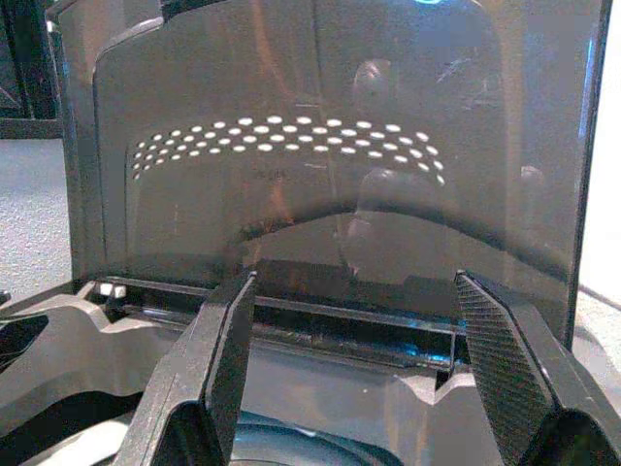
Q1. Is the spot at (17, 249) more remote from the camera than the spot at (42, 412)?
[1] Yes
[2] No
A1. 1

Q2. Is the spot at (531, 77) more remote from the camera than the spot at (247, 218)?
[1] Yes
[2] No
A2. 2

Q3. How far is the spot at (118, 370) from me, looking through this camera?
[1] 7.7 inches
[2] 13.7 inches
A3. 2

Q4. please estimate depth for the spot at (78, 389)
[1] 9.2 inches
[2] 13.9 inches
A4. 2

